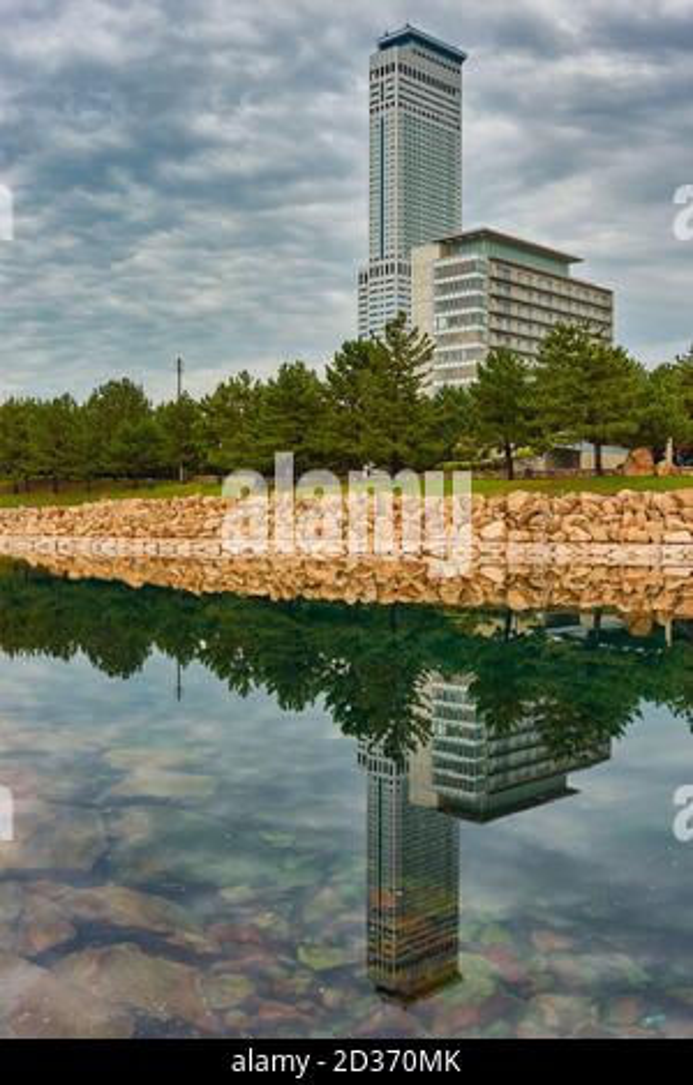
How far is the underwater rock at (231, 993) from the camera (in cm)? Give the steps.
Edge pixels: (202, 989), (254, 989)
Physical size ≈ 24.1 cm
Size in pixels = 254 - 202 = 52 px
Focal length ≈ 1020 px
Depth = focal length · physical size / size in pixels = 1020 · 24.1 / 52 = 472.7 cm
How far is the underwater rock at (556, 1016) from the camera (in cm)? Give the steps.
Edge pixels: (516, 1022), (597, 1022)
Physical size ≈ 35.6 cm
Size in pixels = 597 - 516 = 81 px
Depth = focal length · physical size / size in pixels = 1020 · 35.6 / 81 = 448.3 cm
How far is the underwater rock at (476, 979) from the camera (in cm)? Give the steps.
Edge pixels: (474, 952), (474, 1002)
Physical size ≈ 24.0 cm
Size in pixels = 1002 - 952 = 50 px
Depth = focal length · physical size / size in pixels = 1020 · 24.0 / 50 = 489.6 cm
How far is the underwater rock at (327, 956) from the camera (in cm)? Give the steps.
Edge pixels: (297, 957), (358, 960)
Physical size ≈ 30.2 cm
Size in pixels = √((358 - 297)² + (960 - 957)²) = 61 px
Depth = focal length · physical size / size in pixels = 1020 · 30.2 / 61 = 505.0 cm
